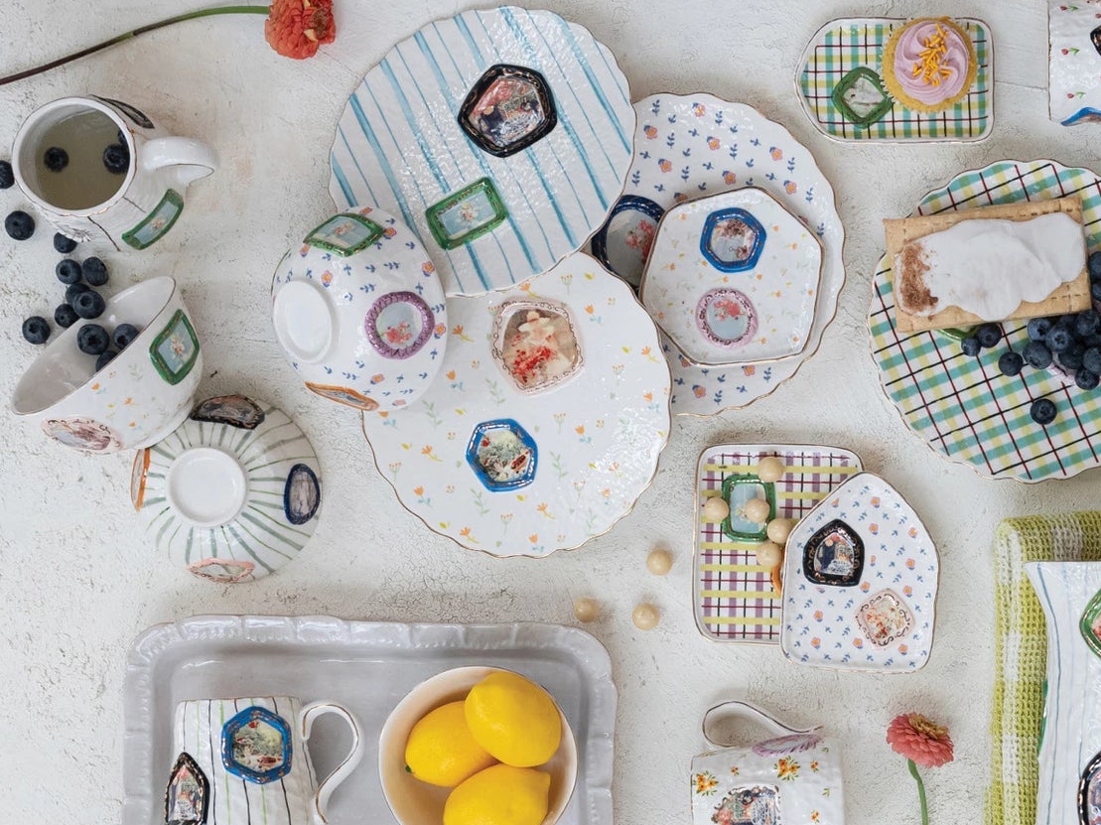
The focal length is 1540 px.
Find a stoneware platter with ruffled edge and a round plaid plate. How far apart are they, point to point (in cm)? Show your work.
Stoneware platter with ruffled edge: pixel (357, 806), depth: about 99.7 cm
Round plaid plate: pixel (1002, 401), depth: about 97.6 cm
Difference across the image: about 48.9 cm
Depth difference = 99.7 - 97.6 = 2.1 cm
Straight-line distance = sqrt(difference across the image^2 + depth difference^2) = sqrt(48.9^2 + 2.1^2) = 48.9 cm
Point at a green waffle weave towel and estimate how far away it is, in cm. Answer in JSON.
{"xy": [1032, 649], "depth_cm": 95.3}
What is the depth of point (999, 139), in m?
0.993
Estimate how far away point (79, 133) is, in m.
0.948
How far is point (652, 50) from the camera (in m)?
0.995
